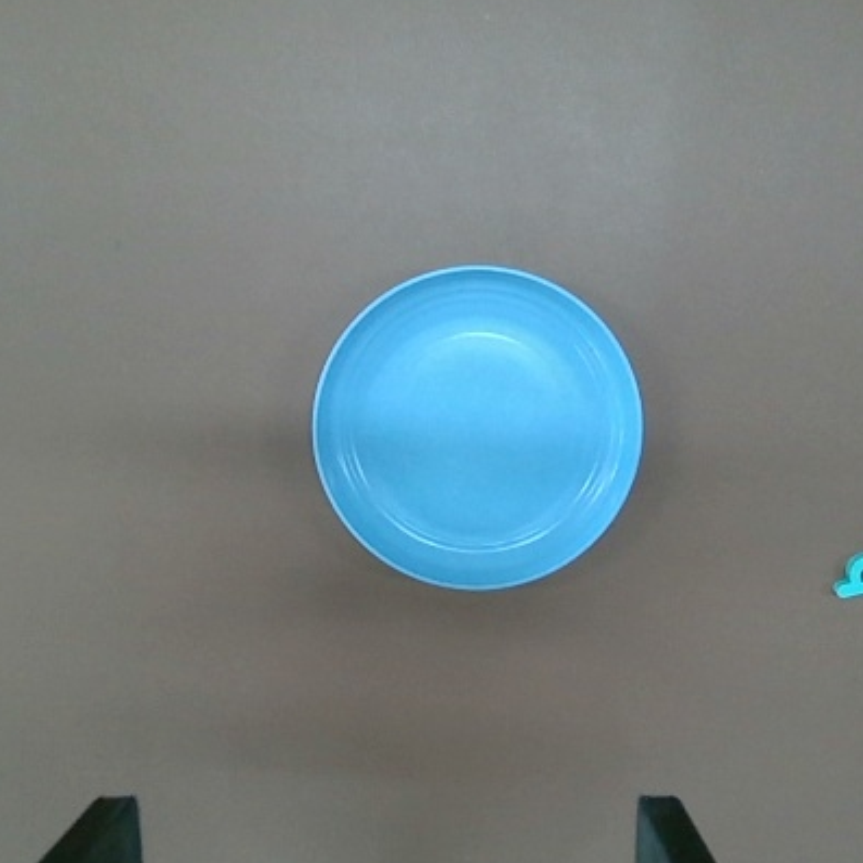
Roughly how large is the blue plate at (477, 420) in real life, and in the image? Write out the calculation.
True size ≈ 19.5 cm
Edge pixels: (314, 427), (640, 427)
Apparent size = 640 - 314 = 326 px
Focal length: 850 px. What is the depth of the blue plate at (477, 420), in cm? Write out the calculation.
Distance from the camera = focal length · true size / apparent size = 850 · 19.5 / 326 = 50.8 cm
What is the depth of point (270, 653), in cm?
56.7
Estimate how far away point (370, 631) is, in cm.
56.2
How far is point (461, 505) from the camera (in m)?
0.53
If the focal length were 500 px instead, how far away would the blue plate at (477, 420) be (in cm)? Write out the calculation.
Distance from the camera = focal length · true size / apparent size = 500 · 19.5 / 326 = 29.9 cm
